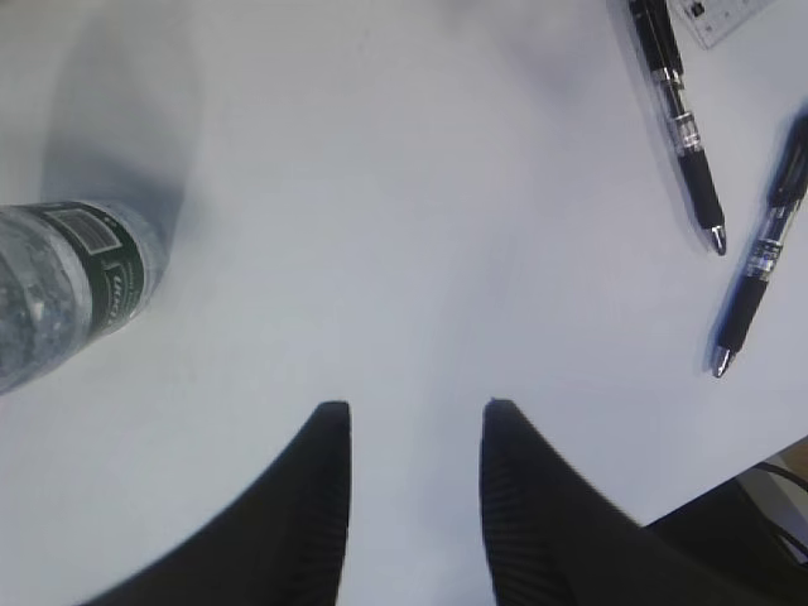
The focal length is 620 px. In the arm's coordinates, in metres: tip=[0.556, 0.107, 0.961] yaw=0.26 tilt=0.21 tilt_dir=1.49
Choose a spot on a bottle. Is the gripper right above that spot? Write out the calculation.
Bottle: pixel (82, 264)
Spot straight below the gripper: (383, 280)
Error right in the image ≈ -0.106 m
Error up in the image ≈ 0.020 m
Image right, in the arm's axes = (cos(yaw), sin(yaw)) = (cos(0.26), sin(0.26)) = (0.966, 0.257)
Image up, in the arm's axes = (-sin(yaw), cos(yaw)) = (-0.257, 0.966)
Move = error right · image right + error up · image up = -0.106 · (0.966, 0.257) + 0.020 · (-0.257, 0.966) = (-0.108, -0.008) m
New position = tip + move = (0.556, 0.107) + (-0.108, -0.008) = (0.448, 0.099) m
Distance to move = √((-0.108)² + (-0.008)²) = 0.108 m
Lined up (within 0.02 m)? 0.108 ≥ 0.02, so no
